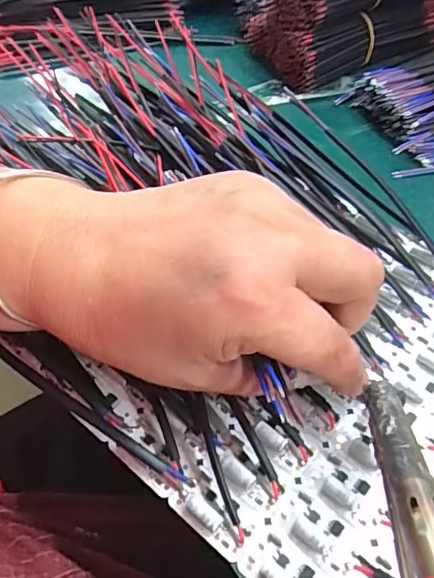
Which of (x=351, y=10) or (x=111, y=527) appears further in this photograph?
(x=351, y=10)

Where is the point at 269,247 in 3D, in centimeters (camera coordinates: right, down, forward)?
(1.8, -1.4, 16.9)

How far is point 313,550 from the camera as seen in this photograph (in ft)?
0.617

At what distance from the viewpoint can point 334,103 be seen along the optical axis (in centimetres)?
39.0

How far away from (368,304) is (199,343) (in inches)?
2.76

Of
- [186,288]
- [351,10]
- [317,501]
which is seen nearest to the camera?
[186,288]

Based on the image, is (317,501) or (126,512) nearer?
(317,501)

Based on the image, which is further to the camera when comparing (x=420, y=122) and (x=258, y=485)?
(x=420, y=122)

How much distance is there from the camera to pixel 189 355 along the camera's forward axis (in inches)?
6.98

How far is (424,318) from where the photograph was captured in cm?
25.7

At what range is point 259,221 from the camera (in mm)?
172

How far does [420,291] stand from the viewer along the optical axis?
0.877ft

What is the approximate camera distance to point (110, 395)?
23.3 centimetres

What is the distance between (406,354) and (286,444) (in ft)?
0.255

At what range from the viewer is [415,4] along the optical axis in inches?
16.65

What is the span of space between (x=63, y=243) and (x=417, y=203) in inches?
8.99

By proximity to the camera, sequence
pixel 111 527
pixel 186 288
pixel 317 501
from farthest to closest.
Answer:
pixel 111 527 > pixel 317 501 > pixel 186 288

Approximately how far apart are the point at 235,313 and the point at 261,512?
8.7 centimetres

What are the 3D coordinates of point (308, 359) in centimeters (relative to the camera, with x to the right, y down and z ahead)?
(3.2, 2.5, 17.9)

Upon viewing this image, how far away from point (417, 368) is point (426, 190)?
0.141 m

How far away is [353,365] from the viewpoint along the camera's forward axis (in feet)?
0.629

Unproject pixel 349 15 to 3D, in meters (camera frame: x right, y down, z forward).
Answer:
(0.103, -0.211, 0.389)

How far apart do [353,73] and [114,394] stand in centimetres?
33.0
